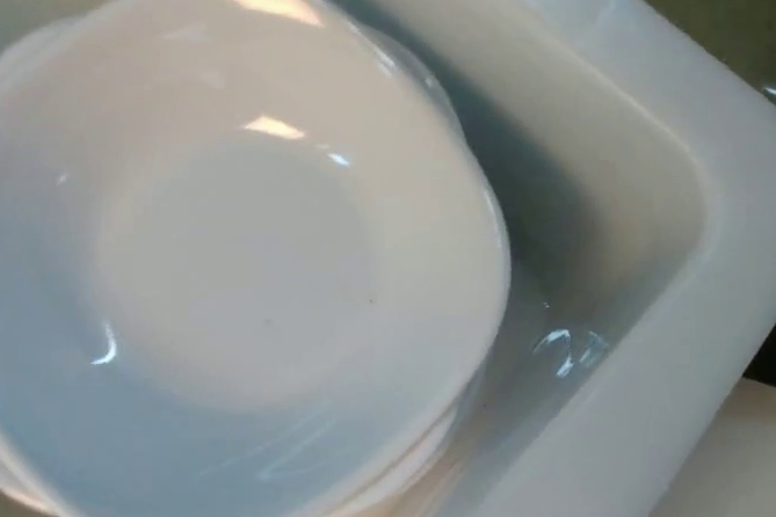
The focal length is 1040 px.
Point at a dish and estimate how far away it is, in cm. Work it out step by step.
Location: (203, 286)
Edges: (21, 65), (385, 470)
Size in pixels = sqrt((385 - 21)^2 + (470 - 65)^2) = 545 px
Real size ≈ 12.7 cm
Distance from the camera = focal length * real size / size in pixels = 1040 * 12.7 / 545 = 24.2 cm
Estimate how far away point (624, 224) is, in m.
0.25
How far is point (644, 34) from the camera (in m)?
0.21
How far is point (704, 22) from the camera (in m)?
0.36
